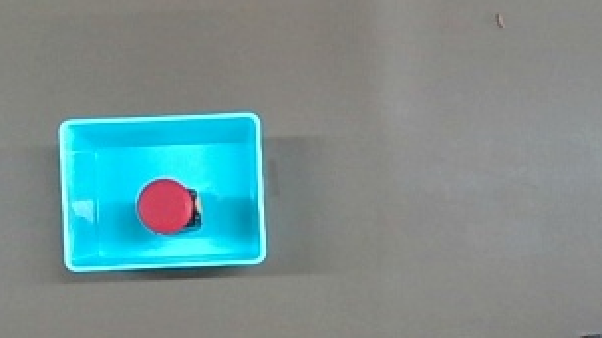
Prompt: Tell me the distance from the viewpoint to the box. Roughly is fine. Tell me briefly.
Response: Roughly 0.61 m from the viewpoint.

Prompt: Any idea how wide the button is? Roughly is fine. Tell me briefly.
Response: Looks like 0.04 m.

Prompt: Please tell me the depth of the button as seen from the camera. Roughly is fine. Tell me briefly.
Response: Maybe 0.54 m.

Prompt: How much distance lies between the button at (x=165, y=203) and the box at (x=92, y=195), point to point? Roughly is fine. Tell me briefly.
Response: roughly 0.10 m

